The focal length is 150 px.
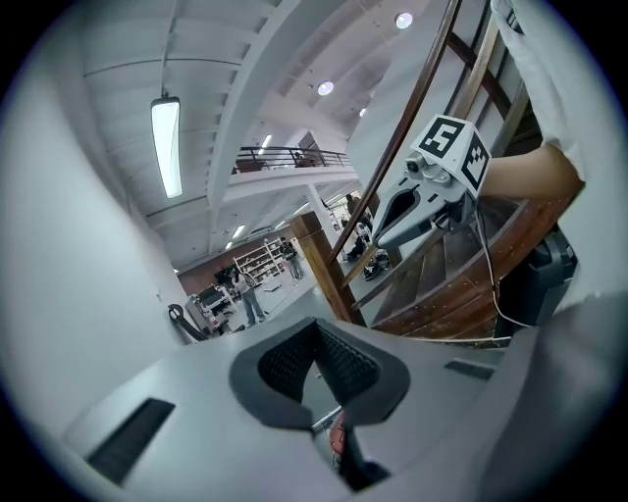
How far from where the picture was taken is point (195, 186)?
1.853 m

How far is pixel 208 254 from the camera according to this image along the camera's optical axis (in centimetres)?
510.5

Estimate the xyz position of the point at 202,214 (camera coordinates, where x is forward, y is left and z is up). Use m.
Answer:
(2.892, 2.528, 0.767)

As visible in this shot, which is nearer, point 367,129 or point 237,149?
point 237,149

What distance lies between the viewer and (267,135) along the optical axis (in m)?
4.219

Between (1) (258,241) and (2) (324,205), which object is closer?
(2) (324,205)

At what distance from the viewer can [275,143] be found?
4736 millimetres

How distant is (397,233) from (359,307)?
101.5 cm

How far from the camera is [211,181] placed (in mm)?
1819

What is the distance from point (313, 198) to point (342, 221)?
136.3cm

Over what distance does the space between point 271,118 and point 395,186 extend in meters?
5.383

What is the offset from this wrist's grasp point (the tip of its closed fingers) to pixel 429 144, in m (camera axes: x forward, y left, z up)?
(0.028, -0.141, 0.186)

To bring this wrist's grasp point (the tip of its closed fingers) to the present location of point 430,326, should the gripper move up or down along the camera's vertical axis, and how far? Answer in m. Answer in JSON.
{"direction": "down", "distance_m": 0.496}

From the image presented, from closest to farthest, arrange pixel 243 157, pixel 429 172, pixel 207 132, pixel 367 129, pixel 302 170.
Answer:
pixel 429 172, pixel 207 132, pixel 367 129, pixel 243 157, pixel 302 170

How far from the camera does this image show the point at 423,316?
2.656ft

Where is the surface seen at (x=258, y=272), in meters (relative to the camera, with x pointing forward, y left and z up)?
(5.468, 2.102, -0.943)

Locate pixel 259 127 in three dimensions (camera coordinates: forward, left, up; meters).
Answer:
(3.764, 1.687, 3.779)

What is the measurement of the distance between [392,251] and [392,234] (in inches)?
85.18

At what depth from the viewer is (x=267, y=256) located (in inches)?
224.89

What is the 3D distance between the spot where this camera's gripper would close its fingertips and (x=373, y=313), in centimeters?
174.9

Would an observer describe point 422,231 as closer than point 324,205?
Yes

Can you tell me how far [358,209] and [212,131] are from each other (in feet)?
5.602

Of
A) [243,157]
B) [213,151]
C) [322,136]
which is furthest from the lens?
[322,136]

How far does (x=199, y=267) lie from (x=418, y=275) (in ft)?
21.537

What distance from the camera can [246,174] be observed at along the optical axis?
8.810 ft

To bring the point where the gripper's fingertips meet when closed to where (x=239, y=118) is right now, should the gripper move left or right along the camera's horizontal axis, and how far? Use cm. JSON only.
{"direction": "left", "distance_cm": 67.0}

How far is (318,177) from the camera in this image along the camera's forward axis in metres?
4.083
